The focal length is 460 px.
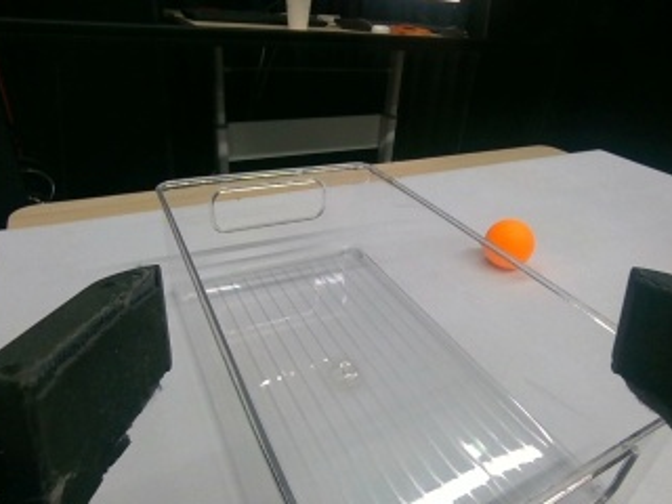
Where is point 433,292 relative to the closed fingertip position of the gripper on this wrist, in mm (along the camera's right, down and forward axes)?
(62, 24, 236)

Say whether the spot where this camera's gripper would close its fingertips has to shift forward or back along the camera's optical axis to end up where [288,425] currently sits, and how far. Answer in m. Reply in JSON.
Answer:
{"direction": "forward", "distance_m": 0.122}

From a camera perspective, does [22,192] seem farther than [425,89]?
No

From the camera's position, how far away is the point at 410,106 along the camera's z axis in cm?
224.8

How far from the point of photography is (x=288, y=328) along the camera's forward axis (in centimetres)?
30.1

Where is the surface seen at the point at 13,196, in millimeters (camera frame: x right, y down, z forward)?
(-798, -138, 1147)

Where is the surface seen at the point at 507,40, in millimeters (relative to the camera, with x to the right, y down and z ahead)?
(517, -637, 1354)

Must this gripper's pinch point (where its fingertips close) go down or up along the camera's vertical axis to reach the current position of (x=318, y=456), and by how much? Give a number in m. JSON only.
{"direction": "down", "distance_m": 0.092}

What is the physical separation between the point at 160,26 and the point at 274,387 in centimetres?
100.9

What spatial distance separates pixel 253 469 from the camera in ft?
0.70

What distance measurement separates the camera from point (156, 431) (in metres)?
0.23

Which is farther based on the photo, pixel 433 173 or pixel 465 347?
pixel 433 173

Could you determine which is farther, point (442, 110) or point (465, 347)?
point (442, 110)

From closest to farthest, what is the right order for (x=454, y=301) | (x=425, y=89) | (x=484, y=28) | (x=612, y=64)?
(x=454, y=301) < (x=612, y=64) < (x=484, y=28) < (x=425, y=89)

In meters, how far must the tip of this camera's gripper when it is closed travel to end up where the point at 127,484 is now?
0.17

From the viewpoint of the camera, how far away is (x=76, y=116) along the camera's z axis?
1.32 m

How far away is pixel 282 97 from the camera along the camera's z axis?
1.86 meters

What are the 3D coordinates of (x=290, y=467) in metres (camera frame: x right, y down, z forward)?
(-0.021, 0.102, 0.216)

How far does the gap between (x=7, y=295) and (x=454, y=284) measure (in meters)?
0.32

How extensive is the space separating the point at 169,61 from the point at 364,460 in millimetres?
1317

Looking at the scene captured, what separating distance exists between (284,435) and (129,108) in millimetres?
1318

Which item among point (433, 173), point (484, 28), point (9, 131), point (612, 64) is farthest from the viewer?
point (484, 28)

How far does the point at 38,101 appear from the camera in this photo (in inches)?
51.21

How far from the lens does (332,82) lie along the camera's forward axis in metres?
1.94

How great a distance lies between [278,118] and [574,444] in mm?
1823

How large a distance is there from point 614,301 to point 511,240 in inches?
3.74

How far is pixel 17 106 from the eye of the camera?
1.31 meters
